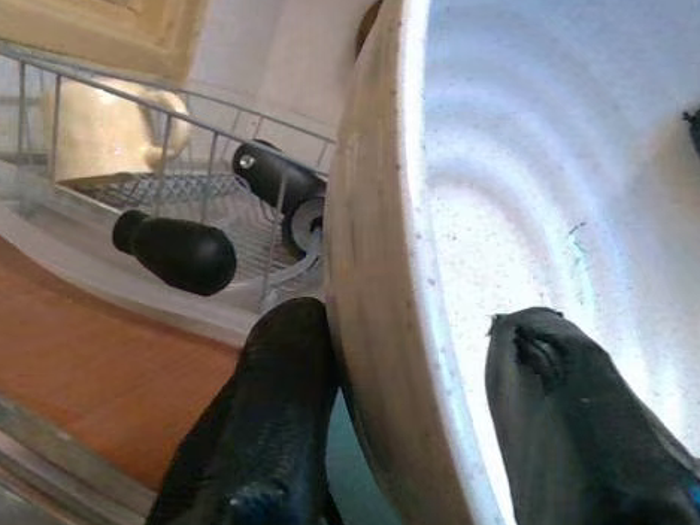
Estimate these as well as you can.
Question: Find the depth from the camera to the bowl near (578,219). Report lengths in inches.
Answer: 6.7 inches

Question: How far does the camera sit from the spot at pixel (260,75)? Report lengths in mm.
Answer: 839 millimetres

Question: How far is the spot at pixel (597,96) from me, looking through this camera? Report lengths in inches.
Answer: 6.3 inches

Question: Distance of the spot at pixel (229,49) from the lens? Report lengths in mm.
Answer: 755 millimetres

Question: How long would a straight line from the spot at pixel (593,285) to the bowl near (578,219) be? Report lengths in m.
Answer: 0.019 metres

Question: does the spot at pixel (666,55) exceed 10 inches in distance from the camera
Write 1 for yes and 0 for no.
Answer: 0

